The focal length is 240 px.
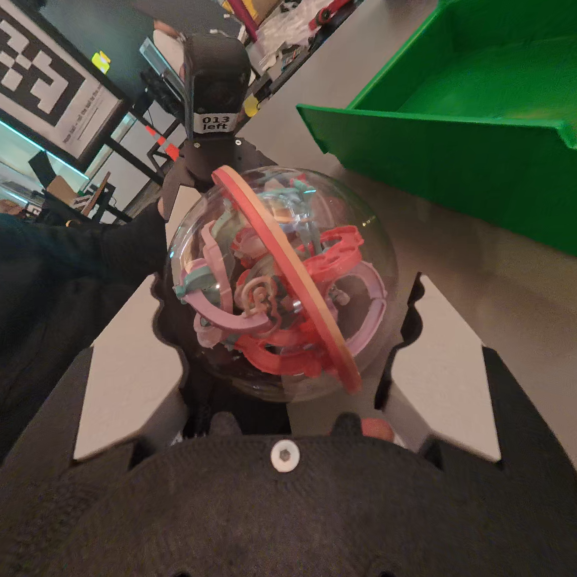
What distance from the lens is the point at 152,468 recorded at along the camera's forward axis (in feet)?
0.155

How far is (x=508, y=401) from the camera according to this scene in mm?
64

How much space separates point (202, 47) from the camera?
157mm

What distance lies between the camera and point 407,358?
0.248 ft

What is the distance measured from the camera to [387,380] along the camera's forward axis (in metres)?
0.071

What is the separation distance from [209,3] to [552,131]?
1.395 m

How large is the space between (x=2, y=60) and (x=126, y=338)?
0.832 m

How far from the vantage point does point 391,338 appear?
0.198m

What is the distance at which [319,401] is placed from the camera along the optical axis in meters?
0.211

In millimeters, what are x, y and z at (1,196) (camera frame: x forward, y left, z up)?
(3214, 3817, 1227)

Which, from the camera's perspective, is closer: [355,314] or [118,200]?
[355,314]

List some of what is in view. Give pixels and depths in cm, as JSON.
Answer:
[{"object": "grey tabletop", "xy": [468, 281], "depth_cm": 18.4}]

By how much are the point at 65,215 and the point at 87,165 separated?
0.955m

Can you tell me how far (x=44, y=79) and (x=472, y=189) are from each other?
868 mm

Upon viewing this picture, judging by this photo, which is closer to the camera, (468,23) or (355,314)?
(355,314)

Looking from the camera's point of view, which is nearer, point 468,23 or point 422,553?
point 422,553

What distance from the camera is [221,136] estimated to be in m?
0.239

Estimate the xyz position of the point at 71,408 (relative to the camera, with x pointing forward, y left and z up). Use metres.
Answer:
(0.061, 0.055, -0.030)
